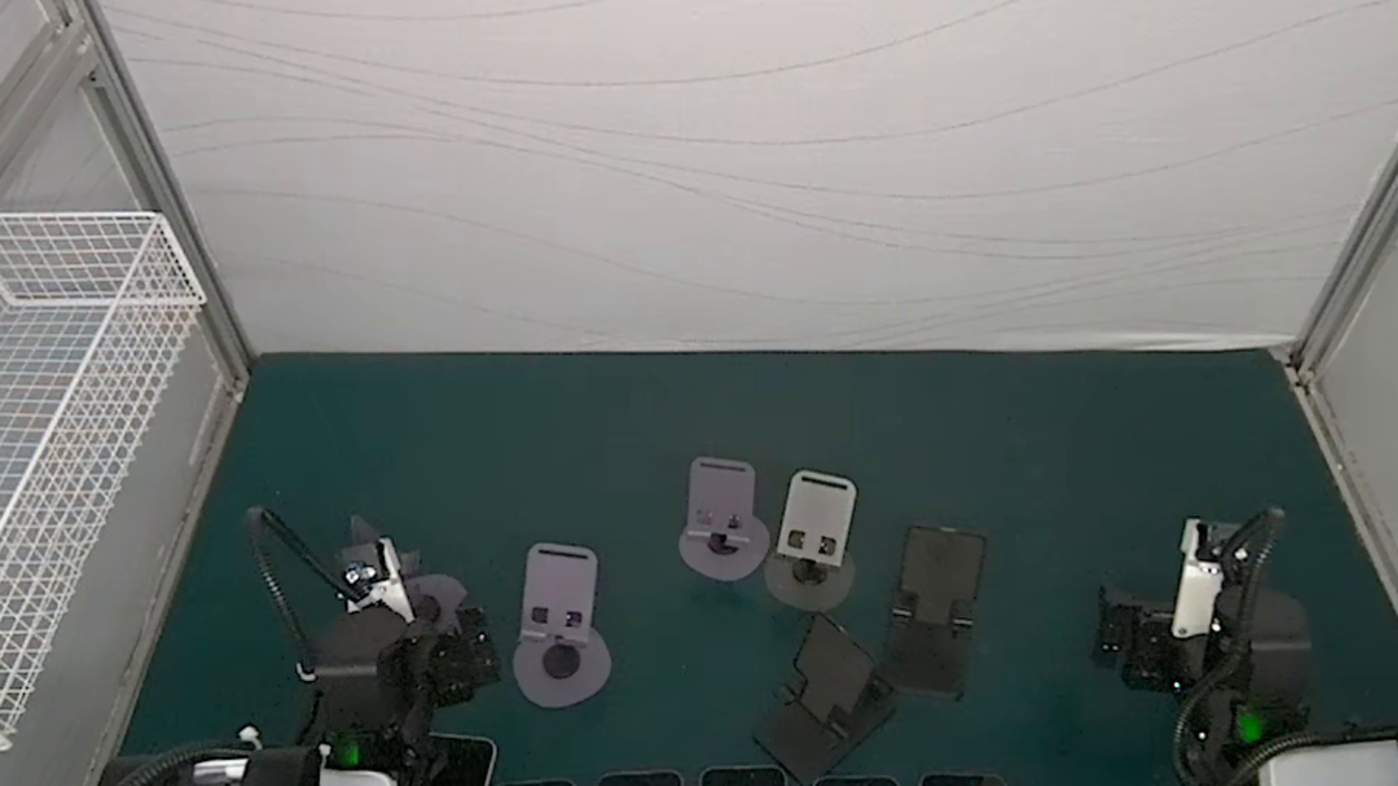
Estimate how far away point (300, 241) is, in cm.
114.7
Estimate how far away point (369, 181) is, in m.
1.097
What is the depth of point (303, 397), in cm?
122.1
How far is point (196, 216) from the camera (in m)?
1.118
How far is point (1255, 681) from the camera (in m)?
0.741
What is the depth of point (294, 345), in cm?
125.3
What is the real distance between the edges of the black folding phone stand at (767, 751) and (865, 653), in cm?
13.3
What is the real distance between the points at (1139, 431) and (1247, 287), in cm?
19.2
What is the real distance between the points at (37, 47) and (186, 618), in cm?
49.6
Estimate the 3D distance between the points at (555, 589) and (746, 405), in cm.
37.6
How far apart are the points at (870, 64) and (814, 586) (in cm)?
47.7
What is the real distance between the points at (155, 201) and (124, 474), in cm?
46.2
